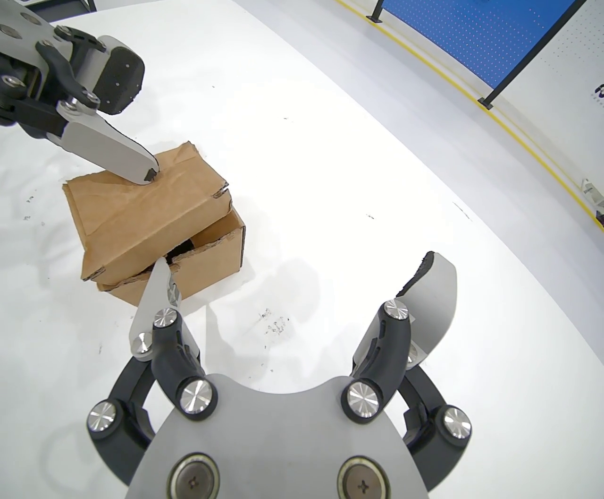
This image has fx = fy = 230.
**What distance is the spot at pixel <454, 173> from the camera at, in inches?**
Its depth is about 52.9 inches.

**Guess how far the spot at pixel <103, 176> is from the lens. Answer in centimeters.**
It's about 14.1 centimeters away.

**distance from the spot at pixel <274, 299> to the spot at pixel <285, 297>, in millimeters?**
Best guess: 10 millimeters.

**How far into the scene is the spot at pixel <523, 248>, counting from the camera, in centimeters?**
It's about 122.6 centimeters away.

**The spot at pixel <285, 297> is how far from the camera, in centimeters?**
Maybe 21.1 centimeters.

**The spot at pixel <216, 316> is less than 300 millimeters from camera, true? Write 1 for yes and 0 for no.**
1

